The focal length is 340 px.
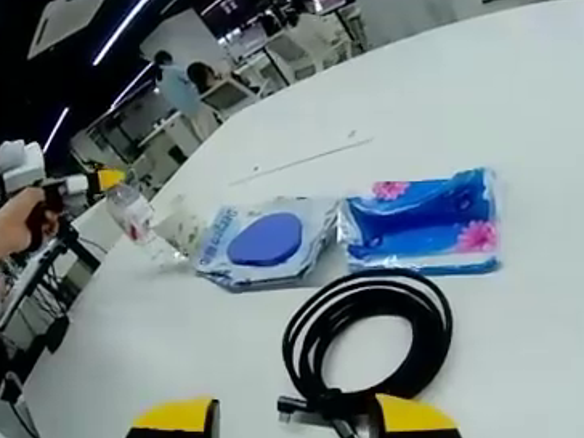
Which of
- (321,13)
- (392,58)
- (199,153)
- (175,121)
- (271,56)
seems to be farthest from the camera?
(175,121)

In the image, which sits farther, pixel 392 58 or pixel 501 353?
pixel 392 58

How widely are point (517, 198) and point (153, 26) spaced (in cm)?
603.1

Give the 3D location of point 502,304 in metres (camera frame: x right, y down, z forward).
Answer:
(0.135, 0.051, 0.180)

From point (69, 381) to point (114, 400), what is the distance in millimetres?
199

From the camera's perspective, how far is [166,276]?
495 mm

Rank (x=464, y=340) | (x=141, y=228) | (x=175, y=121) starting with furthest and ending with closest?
(x=175, y=121) → (x=141, y=228) → (x=464, y=340)

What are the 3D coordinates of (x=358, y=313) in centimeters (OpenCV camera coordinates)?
(4.9, 6.9, 23.8)

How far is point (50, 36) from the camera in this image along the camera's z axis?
96.41 inches

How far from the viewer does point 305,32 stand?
2537 millimetres

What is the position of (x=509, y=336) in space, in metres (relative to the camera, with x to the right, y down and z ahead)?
(0.131, 0.067, 0.162)

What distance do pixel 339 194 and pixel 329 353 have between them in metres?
0.206

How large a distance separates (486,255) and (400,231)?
8.1cm

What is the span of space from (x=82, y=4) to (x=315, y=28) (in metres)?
2.364

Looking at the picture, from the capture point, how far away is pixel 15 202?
330 millimetres

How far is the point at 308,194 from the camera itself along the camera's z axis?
0.430 m

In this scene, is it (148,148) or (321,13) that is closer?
(321,13)

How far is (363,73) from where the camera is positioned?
75.1 centimetres

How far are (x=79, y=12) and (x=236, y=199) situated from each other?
3.577 metres

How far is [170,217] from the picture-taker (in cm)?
43.2

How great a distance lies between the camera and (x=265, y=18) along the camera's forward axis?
3262mm

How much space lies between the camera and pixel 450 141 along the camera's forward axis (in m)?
0.346

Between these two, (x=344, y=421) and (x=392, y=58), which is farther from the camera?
(x=392, y=58)
